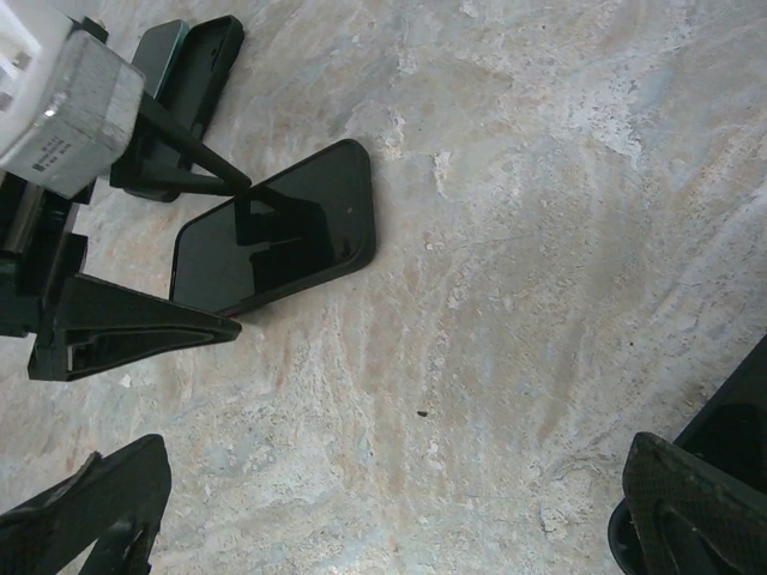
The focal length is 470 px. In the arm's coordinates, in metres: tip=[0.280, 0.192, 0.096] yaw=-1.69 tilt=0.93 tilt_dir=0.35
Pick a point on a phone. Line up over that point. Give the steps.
Phone: at (300, 230)
Where the gripper would land: (527, 458)
Gap right in the image ≈ -0.104 m
Gap up in the image ≈ 0.111 m
Image right, in the arm's axes = (cos(yaw), sin(yaw)) = (cos(-1.69), sin(-1.69)) = (-0.119, -0.993)
Image up, in the arm's axes = (-sin(yaw), cos(yaw)) = (0.993, -0.119)
Move = gap right * image right + gap up * image up = -0.104 * (-0.119, -0.993) + 0.111 * (0.993, -0.119) = (0.123, 0.090) m
New position = tip + move = (0.280, 0.192) + (0.123, 0.090) = (0.403, 0.282) m
Distance to move = sqrt(0.123^2 + 0.090^2) = 0.152 m
Lined up before moving (within 0.02 m)? 0.152 >= 0.02, so no
